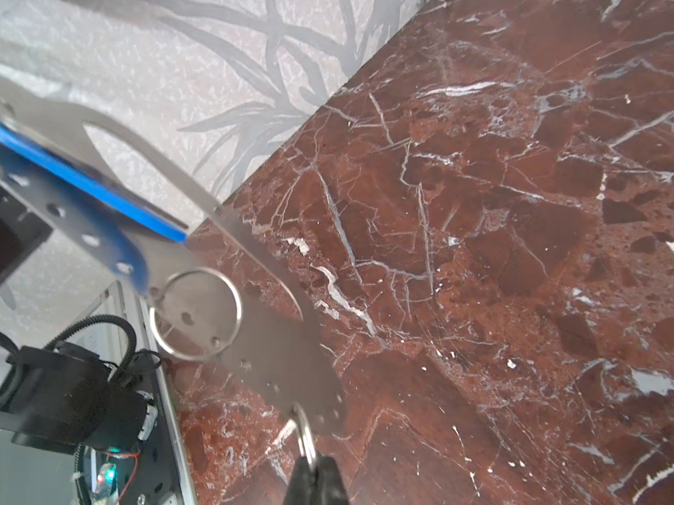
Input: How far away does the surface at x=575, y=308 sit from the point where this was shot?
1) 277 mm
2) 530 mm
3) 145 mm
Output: 1
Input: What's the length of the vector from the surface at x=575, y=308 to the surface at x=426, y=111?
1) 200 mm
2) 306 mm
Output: 2
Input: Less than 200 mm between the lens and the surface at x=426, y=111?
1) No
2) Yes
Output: 1
